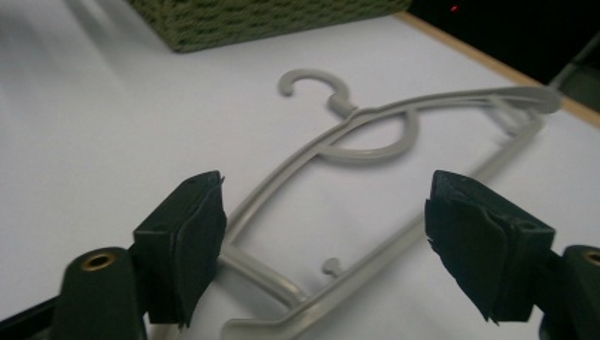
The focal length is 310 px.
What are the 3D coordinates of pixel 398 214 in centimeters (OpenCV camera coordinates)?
(6.6, 3.0, 20.6)

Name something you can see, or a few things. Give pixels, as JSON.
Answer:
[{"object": "hanger", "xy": [354, 133]}]

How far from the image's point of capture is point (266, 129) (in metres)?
0.241

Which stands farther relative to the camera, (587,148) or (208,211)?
(587,148)

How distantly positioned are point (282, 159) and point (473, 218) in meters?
0.158

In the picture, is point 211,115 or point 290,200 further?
point 211,115

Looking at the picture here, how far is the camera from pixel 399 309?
16.3 cm

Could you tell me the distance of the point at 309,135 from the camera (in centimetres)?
24.5

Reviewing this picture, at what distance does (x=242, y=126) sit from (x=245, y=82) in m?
0.061

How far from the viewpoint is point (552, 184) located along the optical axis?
0.837 feet

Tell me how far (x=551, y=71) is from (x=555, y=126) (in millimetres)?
1368

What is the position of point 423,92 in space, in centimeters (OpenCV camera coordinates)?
(13.0, -8.1, 32.2)

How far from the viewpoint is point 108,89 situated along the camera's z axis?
241 mm

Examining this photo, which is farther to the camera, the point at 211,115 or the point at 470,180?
the point at 211,115

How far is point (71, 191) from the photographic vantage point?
6.93 inches

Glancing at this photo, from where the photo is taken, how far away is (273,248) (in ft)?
0.572

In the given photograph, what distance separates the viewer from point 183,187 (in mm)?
85

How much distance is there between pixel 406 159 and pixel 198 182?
19.5 centimetres
